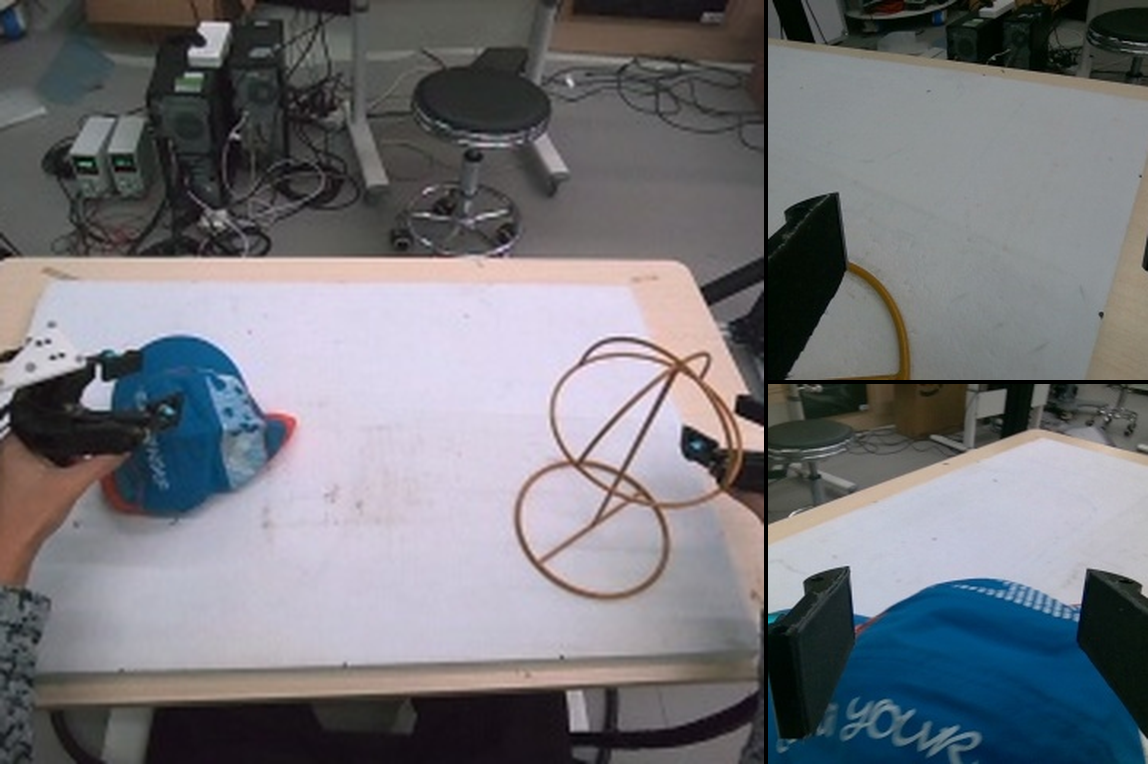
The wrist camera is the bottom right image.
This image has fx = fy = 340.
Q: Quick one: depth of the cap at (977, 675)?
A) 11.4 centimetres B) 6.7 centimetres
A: A) 11.4 centimetres
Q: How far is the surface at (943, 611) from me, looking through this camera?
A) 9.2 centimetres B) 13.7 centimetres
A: B) 13.7 centimetres
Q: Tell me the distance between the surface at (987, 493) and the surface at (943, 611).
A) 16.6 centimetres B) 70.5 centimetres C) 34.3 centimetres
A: C) 34.3 centimetres
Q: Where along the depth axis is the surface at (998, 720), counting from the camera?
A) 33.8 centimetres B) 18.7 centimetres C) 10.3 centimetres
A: C) 10.3 centimetres
